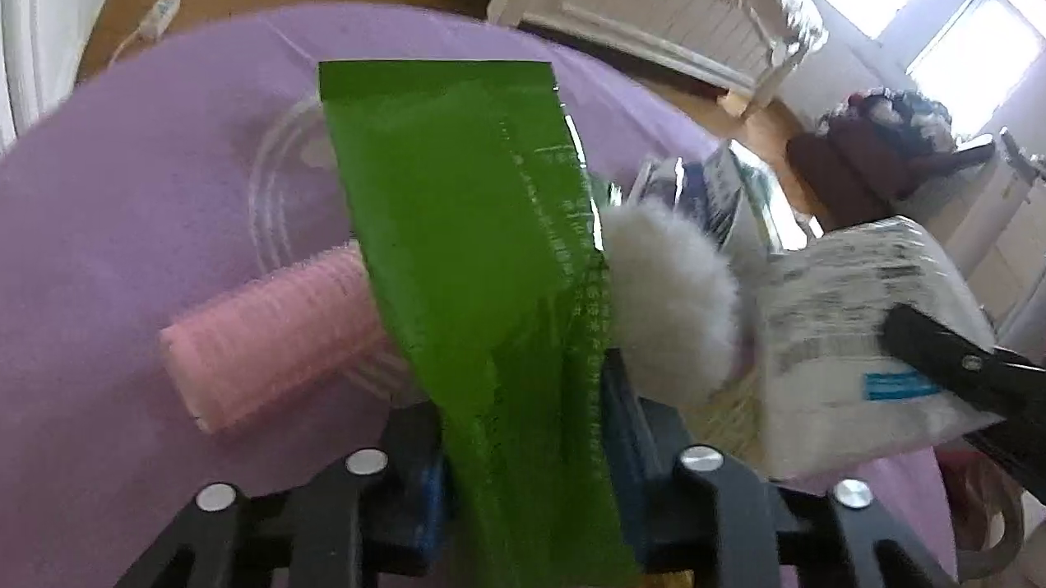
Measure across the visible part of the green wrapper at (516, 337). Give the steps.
Actual size ≈ 4.2 cm
Opposite edges: (409, 368), (609, 311)
Size in the image = √((609 − 409)² + (368 − 311)²) = 208 px
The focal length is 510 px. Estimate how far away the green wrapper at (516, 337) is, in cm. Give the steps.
Depth = focal length × actual size / size in the image = 510 × 4.2 / 208 = 10.3 cm
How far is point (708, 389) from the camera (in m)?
0.127
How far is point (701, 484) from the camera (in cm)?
7.0
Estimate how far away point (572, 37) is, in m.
1.844
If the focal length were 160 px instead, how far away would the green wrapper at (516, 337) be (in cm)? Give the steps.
Depth = focal length × actual size / size in the image = 160 × 4.2 / 208 = 3.2 cm
